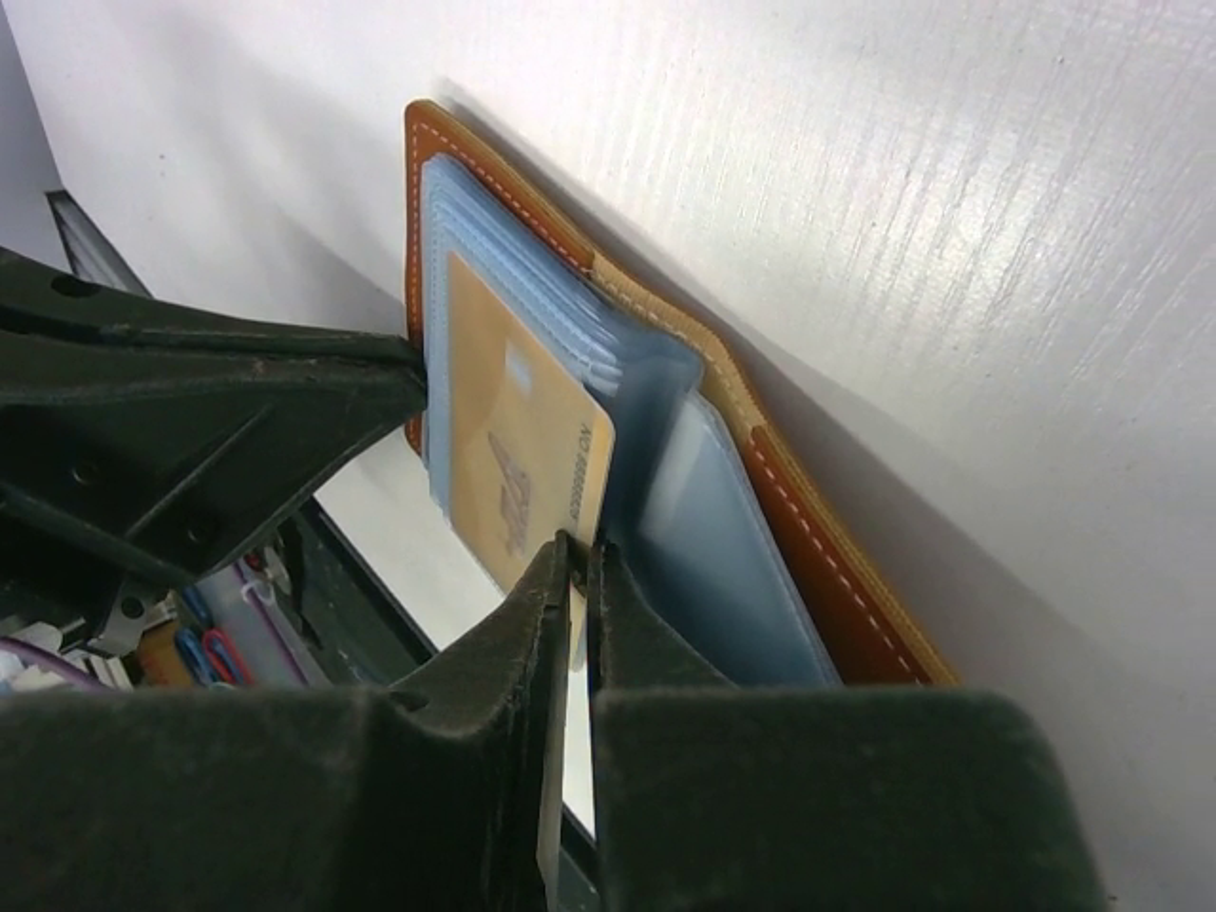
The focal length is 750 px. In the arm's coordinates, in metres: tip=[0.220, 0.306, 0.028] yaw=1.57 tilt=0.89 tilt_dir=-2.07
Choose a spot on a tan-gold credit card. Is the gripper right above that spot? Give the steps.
Tan-gold credit card: pixel (534, 437)
Going straight down, the gripper lands at: (634, 531)
Gap right in the image ≈ -0.008 m
Gap up in the image ≈ 0.026 m
Image right, in the arm's axes = (cos(yaw), sin(yaw)) = (cos(1.57), sin(1.57)) = (0.001, 1.000)
Image up, in the arm's axes = (-sin(yaw), cos(yaw)) = (-1.000, 0.001)
Move = gap right * image right + gap up * image up = -0.008 * (0.001, 1.000) + 0.026 * (-1.000, 0.001) = (-0.026, -0.008) m
Goal = tip + move = (0.220, 0.306) + (-0.026, -0.008) = (0.194, 0.298) m
Length of the move = sqrt((-0.026)^2 + (-0.008)^2) = 0.027 m
Lined up (within 0.02 m)? 0.027 >= 0.02, so no
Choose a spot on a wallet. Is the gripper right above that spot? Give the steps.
Wallet: pixel (736, 550)
Going straight down, the gripper lands at: (634, 531)
Gap right in the image ≈ 0.040 m
Gap up in the image ≈ 0.024 m (measured in the arm's xy plane; from this camera angle, the point appears below the landing spot)
Image right, in the arm's axes = (cos(yaw), sin(yaw)) = (cos(1.57), sin(1.57)) = (0.001, 1.000)
Image up, in the arm's axes = (-sin(yaw), cos(yaw)) = (-1.000, 0.001)
Move = gap right * image right + gap up * image up = 0.040 * (0.001, 1.000) + 0.024 * (-1.000, 0.001) = (-0.024, 0.040) m
Goal = tip + move = (0.220, 0.306) + (-0.024, 0.040) = (0.196, 0.346) m
Length of the move = sqrt((-0.024)^2 + 0.040^2) = 0.047 m
Lined up (within 0.02 m)? 0.047 >= 0.02, so no
